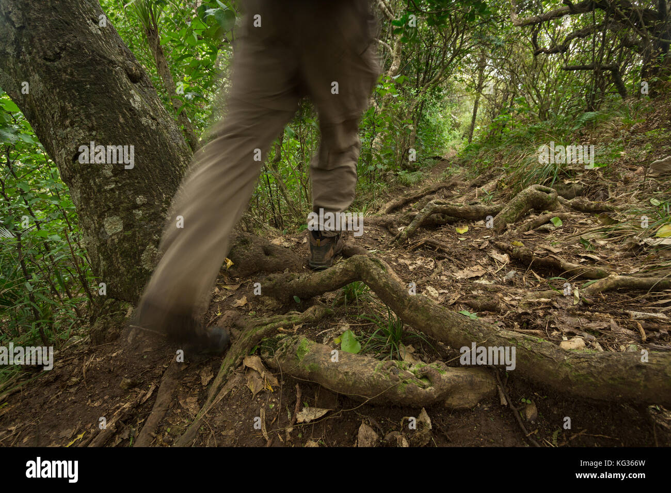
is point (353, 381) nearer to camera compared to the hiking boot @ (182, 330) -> no
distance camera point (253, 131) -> about 1022 mm
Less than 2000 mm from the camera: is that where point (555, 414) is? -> yes
